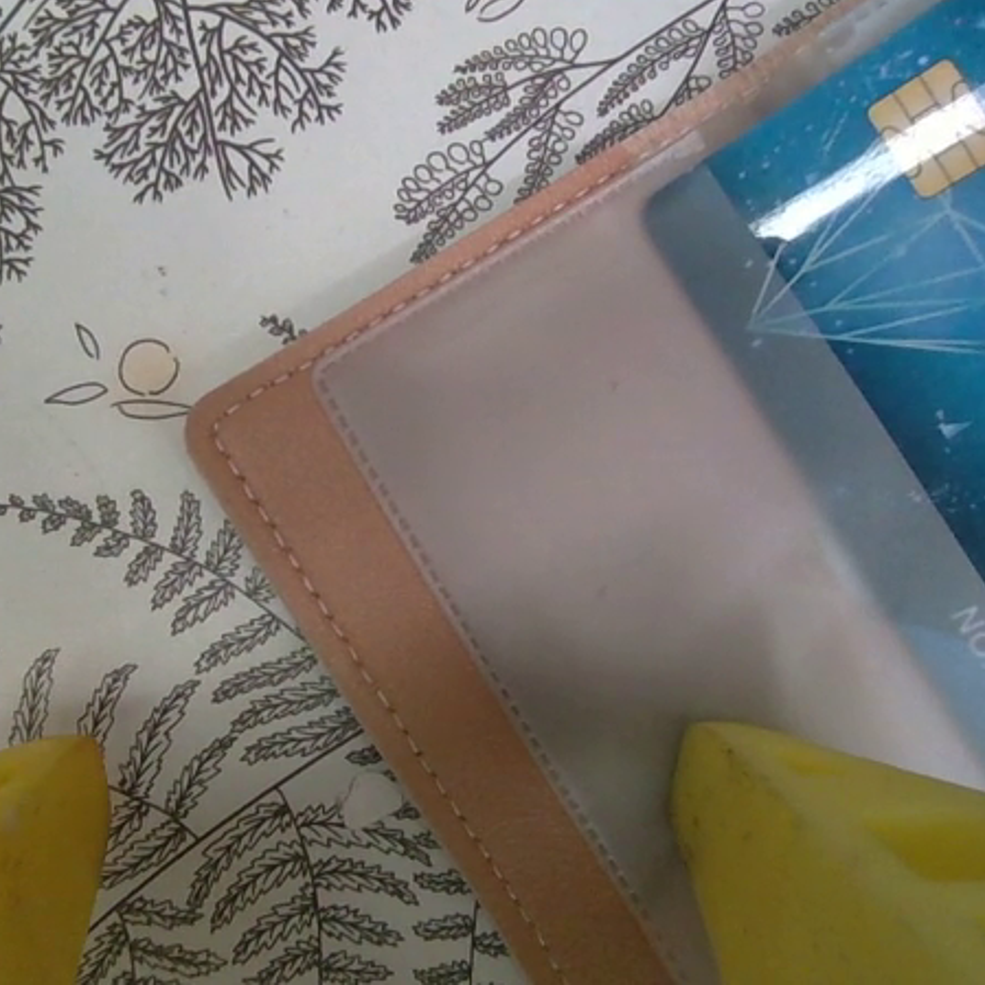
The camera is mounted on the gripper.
Camera-to-credit card at <920, 306> range?
A: 4 inches B: 2 inches C: 1 inch D: 6 inches
A
Camera-to-card holder at <327, 547> range?
A: 2 inches B: 4 inches C: 8 inches
B
Which way, and how far, should the hand shift sideways to be centered on the credit card at <920, 306>?
A: left 2 inches B: right 2 inches
B
